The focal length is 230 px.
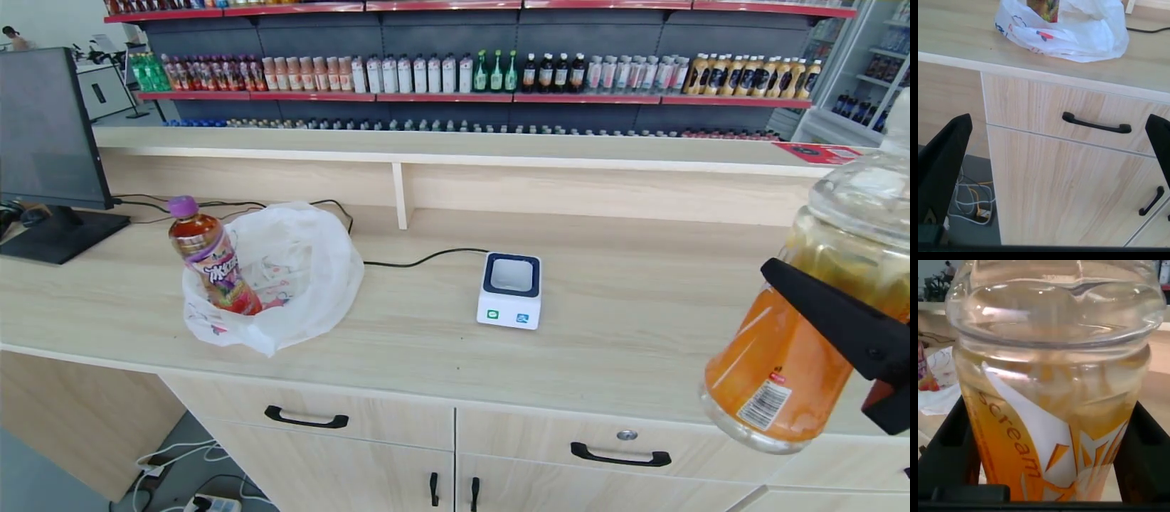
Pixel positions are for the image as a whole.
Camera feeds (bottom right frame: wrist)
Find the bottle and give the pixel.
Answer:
[1056, 400]

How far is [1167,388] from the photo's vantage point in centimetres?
58.0

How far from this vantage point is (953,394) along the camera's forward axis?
58.0 cm

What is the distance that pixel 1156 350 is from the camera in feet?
2.018

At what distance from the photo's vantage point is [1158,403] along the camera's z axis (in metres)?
0.537
